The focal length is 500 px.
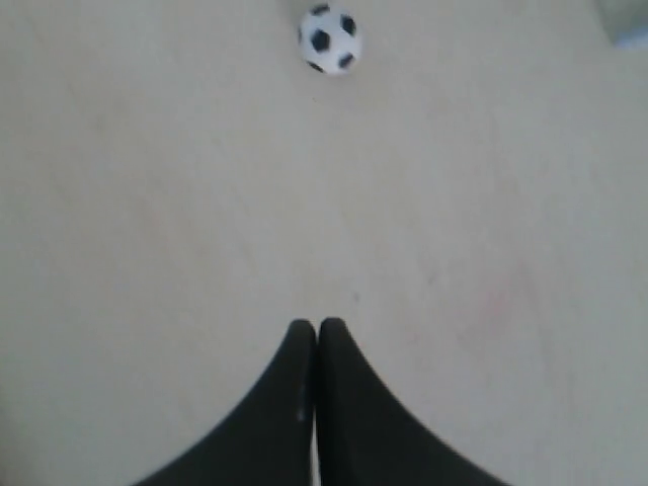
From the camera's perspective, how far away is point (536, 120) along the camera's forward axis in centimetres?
32.5

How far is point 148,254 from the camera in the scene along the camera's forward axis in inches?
11.33

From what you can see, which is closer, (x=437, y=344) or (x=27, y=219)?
(x=27, y=219)

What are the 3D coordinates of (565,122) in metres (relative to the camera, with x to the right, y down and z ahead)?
(0.158, -0.065, 0.328)

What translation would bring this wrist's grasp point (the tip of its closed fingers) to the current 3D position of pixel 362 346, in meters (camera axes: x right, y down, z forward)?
(0.026, 0.047, 0.196)

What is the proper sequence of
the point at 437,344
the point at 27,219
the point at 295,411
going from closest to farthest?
1. the point at 295,411
2. the point at 27,219
3. the point at 437,344

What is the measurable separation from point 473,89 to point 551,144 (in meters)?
0.065

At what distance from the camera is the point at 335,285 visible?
0.310 metres

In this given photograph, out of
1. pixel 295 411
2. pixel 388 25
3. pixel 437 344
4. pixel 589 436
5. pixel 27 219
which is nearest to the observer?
pixel 295 411

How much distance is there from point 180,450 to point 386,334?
0.466ft

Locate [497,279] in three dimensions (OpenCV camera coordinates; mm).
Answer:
(115, 38, 330)

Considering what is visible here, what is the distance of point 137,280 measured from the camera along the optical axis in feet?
0.944

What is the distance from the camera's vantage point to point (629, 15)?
330 millimetres

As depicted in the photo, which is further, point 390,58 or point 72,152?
point 390,58

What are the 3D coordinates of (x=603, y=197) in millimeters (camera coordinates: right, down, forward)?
(189, -16, 339)

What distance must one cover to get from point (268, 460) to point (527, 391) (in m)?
0.324

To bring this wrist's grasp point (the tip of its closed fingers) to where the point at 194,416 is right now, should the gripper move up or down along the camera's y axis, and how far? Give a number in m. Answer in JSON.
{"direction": "down", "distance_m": 0.084}

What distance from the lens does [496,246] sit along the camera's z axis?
327 mm

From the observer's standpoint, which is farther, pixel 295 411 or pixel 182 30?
pixel 182 30

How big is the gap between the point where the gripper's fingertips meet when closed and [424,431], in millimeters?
50

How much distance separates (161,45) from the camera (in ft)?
0.917

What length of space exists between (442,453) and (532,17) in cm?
31.9

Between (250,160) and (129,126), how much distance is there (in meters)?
0.069

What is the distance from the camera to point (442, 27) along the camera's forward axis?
1.011 feet

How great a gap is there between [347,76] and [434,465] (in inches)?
10.40

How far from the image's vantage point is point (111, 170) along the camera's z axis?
0.920ft

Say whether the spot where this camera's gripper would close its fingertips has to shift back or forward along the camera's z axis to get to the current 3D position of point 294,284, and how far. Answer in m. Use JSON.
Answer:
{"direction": "forward", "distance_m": 0.185}
